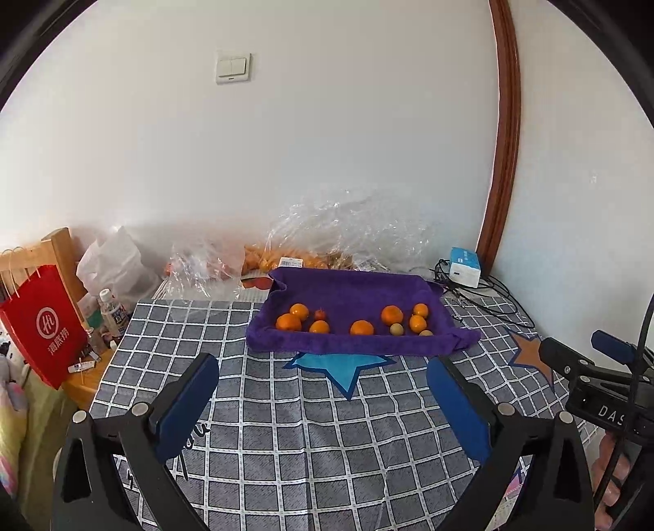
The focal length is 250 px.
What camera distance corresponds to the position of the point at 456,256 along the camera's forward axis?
25.23 inches

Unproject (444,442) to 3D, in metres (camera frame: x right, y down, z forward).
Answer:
(0.158, 0.208, 0.253)

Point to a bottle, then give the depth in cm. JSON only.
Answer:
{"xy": [110, 311], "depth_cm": 41.8}

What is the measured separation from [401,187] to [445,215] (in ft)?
0.58

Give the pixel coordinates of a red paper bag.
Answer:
(41, 323)

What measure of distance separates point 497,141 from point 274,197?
2.367 feet

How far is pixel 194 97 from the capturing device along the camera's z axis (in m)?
0.44

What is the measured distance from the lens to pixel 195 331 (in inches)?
15.87

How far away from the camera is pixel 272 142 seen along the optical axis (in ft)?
1.77

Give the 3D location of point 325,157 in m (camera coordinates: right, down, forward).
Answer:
(0.005, -0.316, 0.575)

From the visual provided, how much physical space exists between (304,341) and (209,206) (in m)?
0.46

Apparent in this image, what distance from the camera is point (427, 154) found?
0.59 m

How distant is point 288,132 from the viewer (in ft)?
1.74

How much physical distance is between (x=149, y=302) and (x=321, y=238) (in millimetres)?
435

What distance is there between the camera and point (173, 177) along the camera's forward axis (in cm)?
54.0

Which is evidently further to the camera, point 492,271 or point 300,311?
point 492,271

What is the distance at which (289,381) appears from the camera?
1.117 ft

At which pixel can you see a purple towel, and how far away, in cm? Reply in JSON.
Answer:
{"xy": [347, 347], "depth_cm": 38.9}

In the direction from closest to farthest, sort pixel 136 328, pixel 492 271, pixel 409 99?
pixel 136 328 → pixel 409 99 → pixel 492 271
